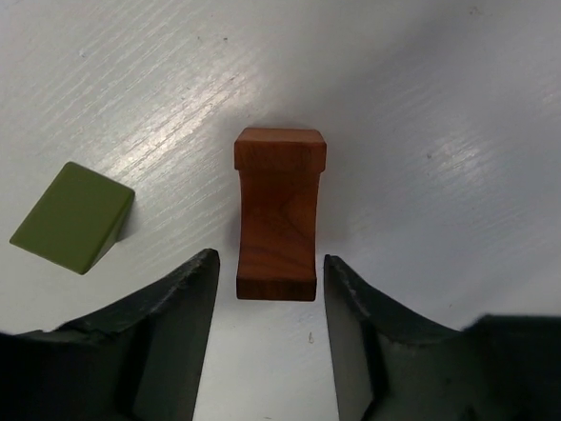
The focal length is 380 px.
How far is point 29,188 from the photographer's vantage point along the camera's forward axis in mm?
158

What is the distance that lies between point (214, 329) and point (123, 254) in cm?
5.6

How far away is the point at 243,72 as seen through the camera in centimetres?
14.2

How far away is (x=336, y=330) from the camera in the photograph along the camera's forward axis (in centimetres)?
10.8

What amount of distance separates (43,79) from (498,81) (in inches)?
6.82

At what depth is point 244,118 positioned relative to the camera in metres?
0.147

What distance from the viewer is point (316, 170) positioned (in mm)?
126

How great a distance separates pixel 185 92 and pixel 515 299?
0.173 metres

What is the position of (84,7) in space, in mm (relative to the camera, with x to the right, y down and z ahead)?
(-70, -73, 135)

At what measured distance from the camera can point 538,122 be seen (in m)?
0.146

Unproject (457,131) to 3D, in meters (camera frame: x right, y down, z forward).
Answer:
(0.070, -0.031, 0.148)

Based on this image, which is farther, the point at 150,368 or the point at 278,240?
the point at 278,240

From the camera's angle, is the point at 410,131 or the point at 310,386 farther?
the point at 310,386

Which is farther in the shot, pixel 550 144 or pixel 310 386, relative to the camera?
pixel 310 386

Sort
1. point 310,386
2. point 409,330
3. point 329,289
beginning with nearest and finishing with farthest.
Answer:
point 409,330
point 329,289
point 310,386

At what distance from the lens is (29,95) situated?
145mm

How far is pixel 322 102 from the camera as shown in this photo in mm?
145

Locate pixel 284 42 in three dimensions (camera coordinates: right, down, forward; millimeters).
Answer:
(1, -61, 138)

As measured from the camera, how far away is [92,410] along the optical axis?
59 mm

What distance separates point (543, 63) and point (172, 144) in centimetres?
14.5

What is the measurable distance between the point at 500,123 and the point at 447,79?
2.8 cm

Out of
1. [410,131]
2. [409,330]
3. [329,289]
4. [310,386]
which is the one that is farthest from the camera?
[310,386]

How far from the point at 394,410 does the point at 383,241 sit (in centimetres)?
10.9
